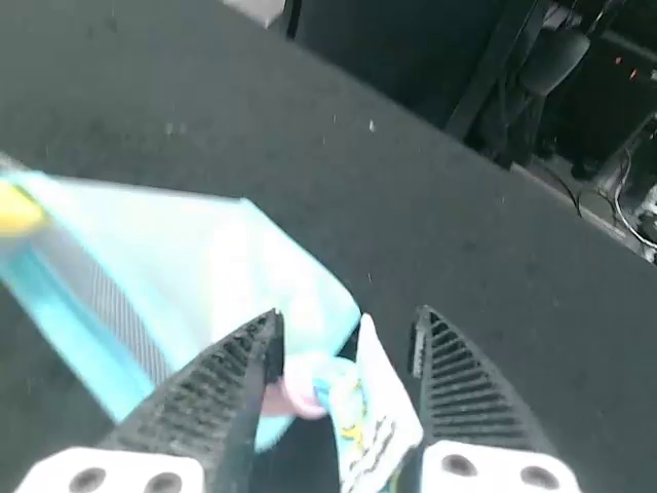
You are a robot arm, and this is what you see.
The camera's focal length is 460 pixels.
Q: I want to know how far point (223, 104) is from the camera. Answer in centimetres. Round it. Write numbers in words.
A: Forty centimetres
Q: In this picture, how far from the camera is point (346, 237)? Answer in centimetres. Round it. Write numbers in words.
A: Thirty-five centimetres
Q: Check whether the distance from the camera to point (100, 174) is below 20 centimetres.
A: No
Q: how far away is point (548, 409) from point (346, 237)
Answer in centimetres. Round it. Write numbers in words.
A: Eighteen centimetres
Q: Depth ordering question: point (364, 202) in front of point (147, 19) relative to the camera?
A: Yes
